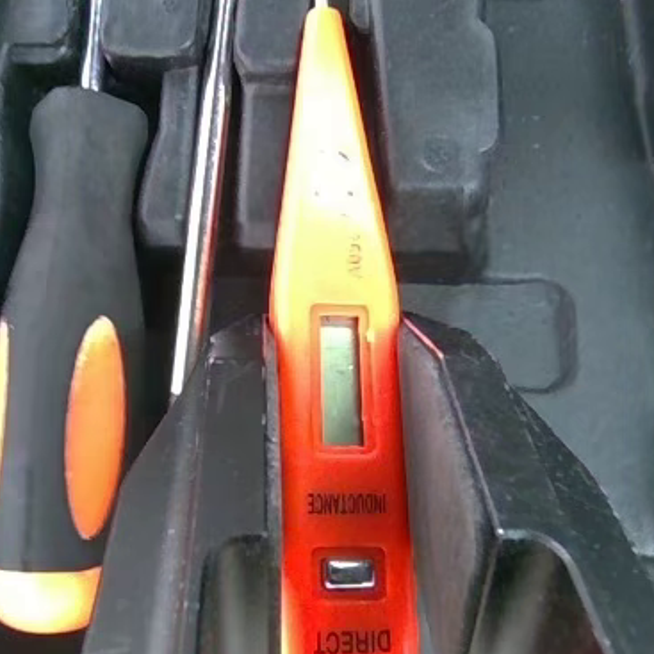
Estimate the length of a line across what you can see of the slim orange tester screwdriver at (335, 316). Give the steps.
Physical size ~ 1.6 cm
Endpoints: (271, 318), (397, 315)
Size in pixels = sqrt((397 - 271)**2 + (318 - 315)**2) = 126 px
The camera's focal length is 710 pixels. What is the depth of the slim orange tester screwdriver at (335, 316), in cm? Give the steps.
Distance from the camera = focal length * physical size / size in pixels = 710 * 1.6 / 126 = 9.0 cm
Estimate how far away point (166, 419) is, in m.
0.075
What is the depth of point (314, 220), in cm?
9.6
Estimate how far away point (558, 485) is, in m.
0.064
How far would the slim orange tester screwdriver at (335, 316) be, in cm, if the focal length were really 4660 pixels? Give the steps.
Distance from the camera = focal length * physical size / size in pixels = 4660 * 1.6 / 126 = 59.2 cm
